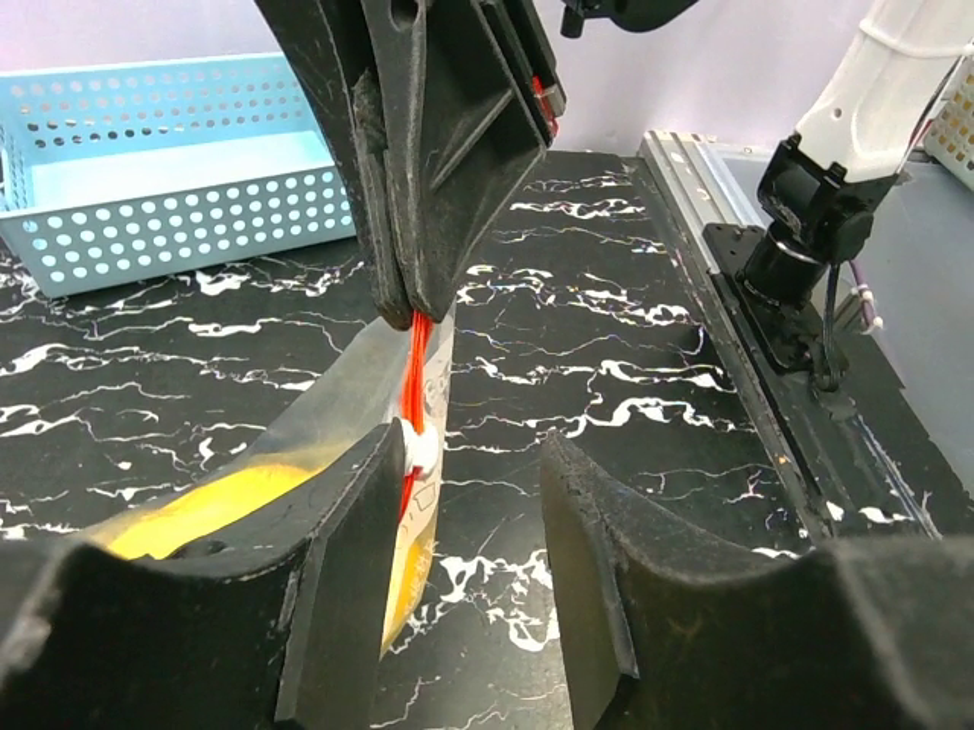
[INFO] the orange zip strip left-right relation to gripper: left
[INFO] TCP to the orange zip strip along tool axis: 21 mm
